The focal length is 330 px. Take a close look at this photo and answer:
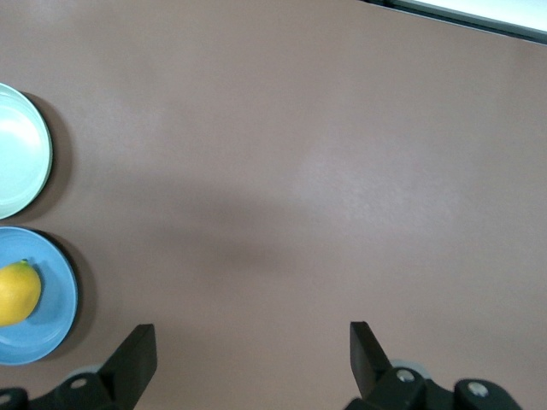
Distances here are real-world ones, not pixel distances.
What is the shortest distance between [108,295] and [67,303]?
2.23 inches

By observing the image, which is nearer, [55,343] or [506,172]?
[506,172]

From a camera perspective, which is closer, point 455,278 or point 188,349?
point 455,278

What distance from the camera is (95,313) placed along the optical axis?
48.3 cm

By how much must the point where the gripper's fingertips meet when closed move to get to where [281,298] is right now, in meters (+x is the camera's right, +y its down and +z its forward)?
(0.019, 0.068, 0.295)

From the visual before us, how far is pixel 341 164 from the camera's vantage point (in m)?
0.447

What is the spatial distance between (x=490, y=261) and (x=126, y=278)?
1.652ft

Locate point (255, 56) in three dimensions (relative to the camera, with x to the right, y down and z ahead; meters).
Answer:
(-0.028, -0.206, 0.453)

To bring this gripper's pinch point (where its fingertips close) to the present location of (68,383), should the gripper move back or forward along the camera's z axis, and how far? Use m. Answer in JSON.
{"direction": "back", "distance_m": 0.062}

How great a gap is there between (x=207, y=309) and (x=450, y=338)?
33.5 cm

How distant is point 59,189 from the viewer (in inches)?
18.99

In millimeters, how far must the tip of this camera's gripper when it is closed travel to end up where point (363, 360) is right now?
59

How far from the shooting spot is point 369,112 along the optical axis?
17.41 inches

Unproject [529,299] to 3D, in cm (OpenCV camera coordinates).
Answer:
(33.4, 12.2, 43.1)

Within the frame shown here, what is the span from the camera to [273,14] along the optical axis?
1.474 ft

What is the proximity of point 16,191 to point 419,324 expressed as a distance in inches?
23.77

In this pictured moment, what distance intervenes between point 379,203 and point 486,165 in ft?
0.486

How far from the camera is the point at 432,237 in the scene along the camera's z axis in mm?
439

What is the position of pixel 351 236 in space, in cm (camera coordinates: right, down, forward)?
(10.3, 4.0, 44.8)

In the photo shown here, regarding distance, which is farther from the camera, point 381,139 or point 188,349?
point 188,349

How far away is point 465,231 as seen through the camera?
1.429ft

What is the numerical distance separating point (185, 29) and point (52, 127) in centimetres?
24.1

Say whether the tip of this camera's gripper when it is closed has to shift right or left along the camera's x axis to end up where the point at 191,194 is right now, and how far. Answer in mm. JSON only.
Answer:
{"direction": "left", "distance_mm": 108}

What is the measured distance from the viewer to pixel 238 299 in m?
0.464

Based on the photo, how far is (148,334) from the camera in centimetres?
13.9
